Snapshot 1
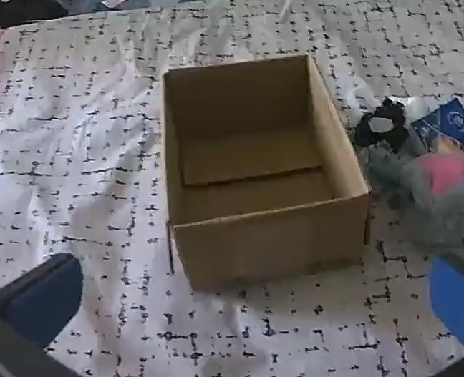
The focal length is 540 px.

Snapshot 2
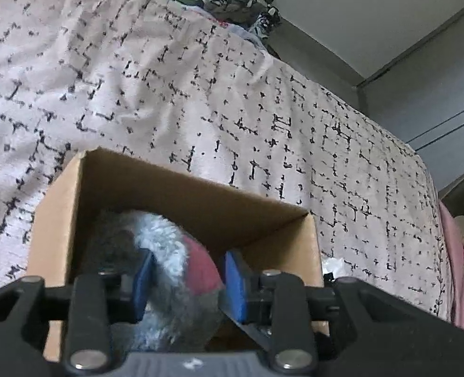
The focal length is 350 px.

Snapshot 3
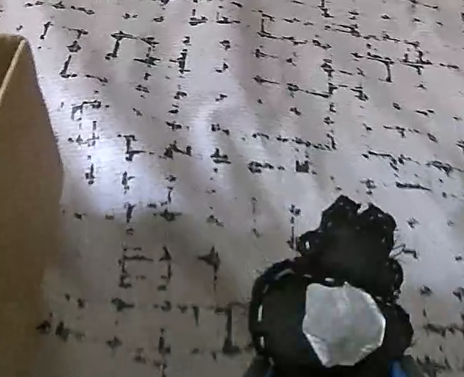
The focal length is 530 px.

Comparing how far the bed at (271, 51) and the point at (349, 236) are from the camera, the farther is the bed at (271, 51).
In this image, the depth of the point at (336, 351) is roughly 0.136 meters.
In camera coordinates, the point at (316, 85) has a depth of 0.306 meters.
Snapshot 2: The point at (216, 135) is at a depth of 0.341 meters.
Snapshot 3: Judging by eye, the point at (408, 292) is 0.244 meters from the camera.
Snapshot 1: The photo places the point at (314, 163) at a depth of 0.543 meters.
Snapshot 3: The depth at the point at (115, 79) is 0.280 meters.
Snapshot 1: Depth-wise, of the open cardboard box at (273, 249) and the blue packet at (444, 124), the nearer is the open cardboard box.
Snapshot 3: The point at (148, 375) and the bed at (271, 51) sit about 0.200 meters from each other.
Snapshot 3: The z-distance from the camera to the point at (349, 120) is 0.296 meters.
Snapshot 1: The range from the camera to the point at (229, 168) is 0.548 meters.
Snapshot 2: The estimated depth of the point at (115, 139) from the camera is 0.275 meters.
